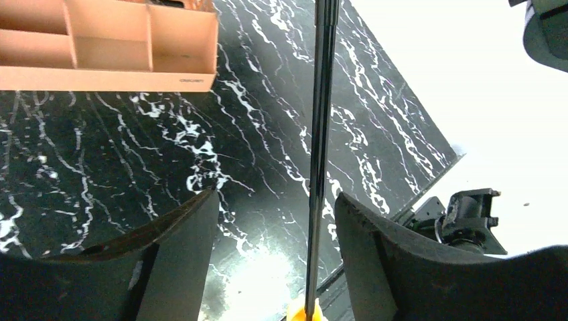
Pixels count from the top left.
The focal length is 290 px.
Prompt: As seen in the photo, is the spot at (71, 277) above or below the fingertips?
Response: below

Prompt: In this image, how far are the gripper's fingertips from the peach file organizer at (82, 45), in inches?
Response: 13.8 inches

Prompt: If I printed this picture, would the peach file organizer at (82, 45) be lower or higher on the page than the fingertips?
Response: higher

